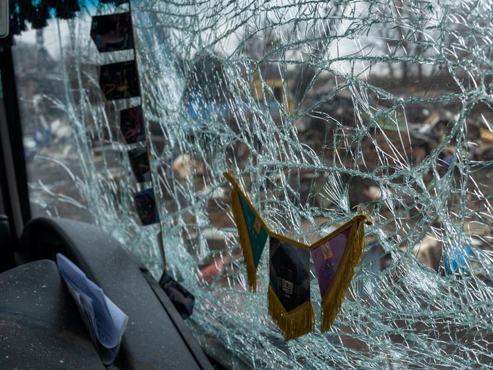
the hanging photo strip at (132,116)/the white paper on dashboard at (96,310) closer to camera ... the white paper on dashboard
the green pennant at (254,230) distance from viewpoint ... 4.0 ft
